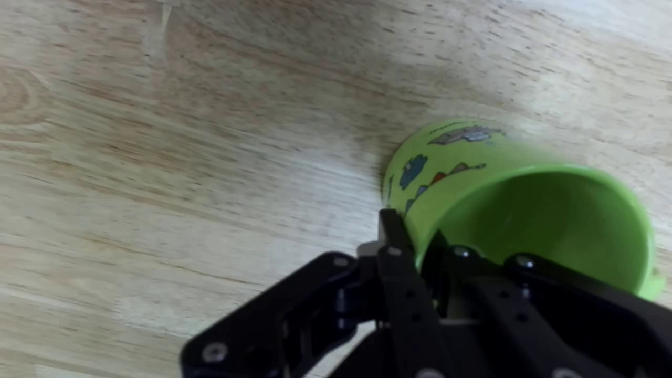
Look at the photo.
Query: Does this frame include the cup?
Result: yes
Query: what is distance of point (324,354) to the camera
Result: 11.5 cm.
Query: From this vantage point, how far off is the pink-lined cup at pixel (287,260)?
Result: I can't find the pink-lined cup in this picture.
